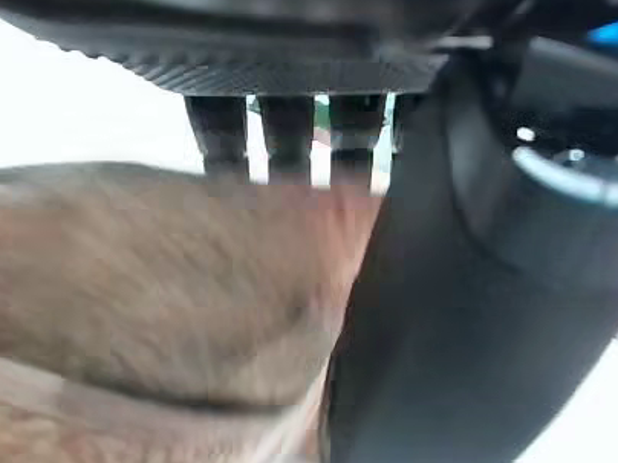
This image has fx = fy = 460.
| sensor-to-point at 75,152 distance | 13.5 cm |
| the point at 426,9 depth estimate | 5.0 cm |
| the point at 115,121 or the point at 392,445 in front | The point at 392,445 |
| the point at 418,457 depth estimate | 7.8 cm |
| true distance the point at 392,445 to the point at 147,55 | 7.2 cm |
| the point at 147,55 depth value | 6.4 cm |
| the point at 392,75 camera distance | 6.9 cm |
